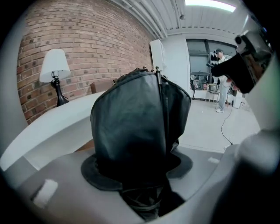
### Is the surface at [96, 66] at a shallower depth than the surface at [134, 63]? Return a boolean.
true

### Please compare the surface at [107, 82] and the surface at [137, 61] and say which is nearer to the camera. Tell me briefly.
the surface at [107, 82]

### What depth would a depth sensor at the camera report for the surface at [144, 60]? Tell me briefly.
The depth is 129 cm.

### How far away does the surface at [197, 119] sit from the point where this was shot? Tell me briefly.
About 116 cm from the camera.

